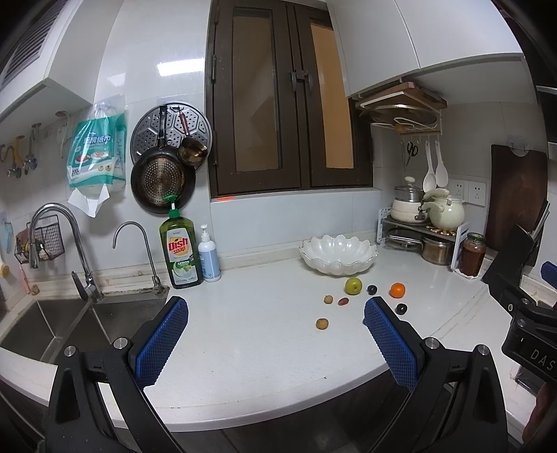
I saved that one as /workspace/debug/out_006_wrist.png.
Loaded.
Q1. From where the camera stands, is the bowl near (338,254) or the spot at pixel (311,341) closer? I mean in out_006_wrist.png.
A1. spot at pixel (311,341)

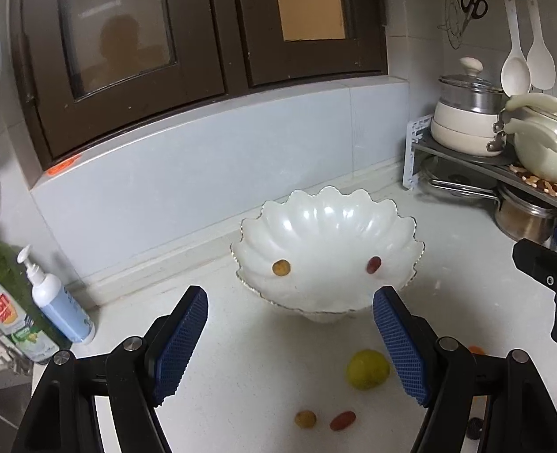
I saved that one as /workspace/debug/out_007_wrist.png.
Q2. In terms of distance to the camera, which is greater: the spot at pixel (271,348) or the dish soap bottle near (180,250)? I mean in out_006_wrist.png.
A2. dish soap bottle near (180,250)

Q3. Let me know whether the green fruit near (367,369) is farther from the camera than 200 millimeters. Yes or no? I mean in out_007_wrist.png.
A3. yes

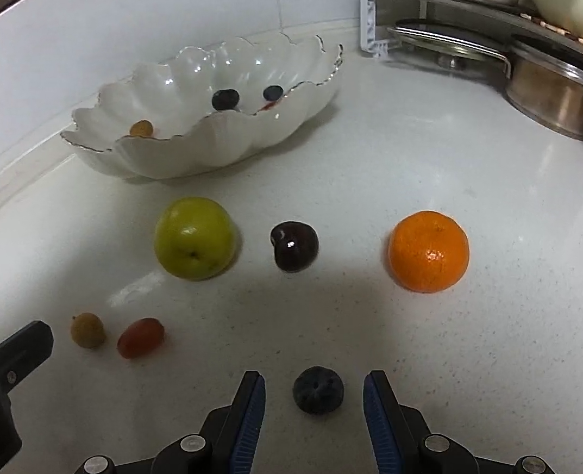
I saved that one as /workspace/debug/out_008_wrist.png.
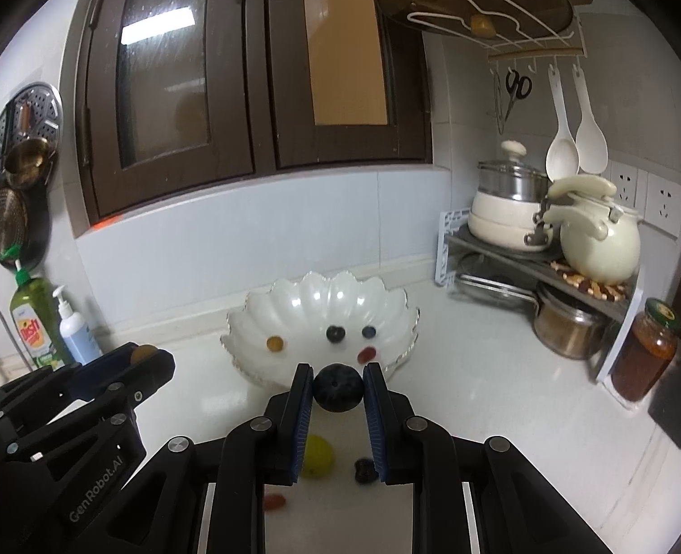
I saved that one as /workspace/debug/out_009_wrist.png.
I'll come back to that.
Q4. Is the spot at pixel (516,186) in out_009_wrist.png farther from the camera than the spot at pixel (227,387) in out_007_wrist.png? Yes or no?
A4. yes

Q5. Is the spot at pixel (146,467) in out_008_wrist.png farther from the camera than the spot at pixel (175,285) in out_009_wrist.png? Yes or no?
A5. no

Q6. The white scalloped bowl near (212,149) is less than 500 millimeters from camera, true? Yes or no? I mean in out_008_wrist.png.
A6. yes

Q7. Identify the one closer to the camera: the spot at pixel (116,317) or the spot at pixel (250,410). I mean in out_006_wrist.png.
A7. spot at pixel (250,410)

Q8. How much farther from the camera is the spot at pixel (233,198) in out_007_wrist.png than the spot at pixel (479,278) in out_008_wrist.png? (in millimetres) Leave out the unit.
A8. 294

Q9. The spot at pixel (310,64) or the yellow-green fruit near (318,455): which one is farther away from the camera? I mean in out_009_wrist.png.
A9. spot at pixel (310,64)

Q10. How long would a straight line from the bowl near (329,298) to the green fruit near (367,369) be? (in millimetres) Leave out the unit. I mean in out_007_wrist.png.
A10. 139

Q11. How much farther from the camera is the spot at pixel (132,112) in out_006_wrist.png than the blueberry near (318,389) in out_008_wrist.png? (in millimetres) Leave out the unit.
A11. 399

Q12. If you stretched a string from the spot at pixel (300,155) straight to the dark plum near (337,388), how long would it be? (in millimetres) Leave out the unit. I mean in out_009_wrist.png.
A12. 490

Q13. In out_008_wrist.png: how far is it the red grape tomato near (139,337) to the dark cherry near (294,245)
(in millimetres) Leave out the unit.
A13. 99

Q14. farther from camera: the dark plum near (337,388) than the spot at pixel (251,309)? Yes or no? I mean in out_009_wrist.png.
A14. no

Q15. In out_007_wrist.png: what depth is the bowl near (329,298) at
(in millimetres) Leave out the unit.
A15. 377

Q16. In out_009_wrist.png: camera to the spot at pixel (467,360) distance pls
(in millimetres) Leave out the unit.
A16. 377

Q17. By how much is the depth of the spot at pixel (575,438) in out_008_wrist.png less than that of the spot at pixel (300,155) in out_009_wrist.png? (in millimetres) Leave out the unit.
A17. 401

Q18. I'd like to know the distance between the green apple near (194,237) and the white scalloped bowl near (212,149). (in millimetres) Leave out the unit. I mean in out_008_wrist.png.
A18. 82

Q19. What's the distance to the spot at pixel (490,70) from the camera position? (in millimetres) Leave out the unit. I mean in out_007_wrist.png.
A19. 358

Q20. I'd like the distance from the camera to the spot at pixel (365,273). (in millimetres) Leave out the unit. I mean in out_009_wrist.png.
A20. 567

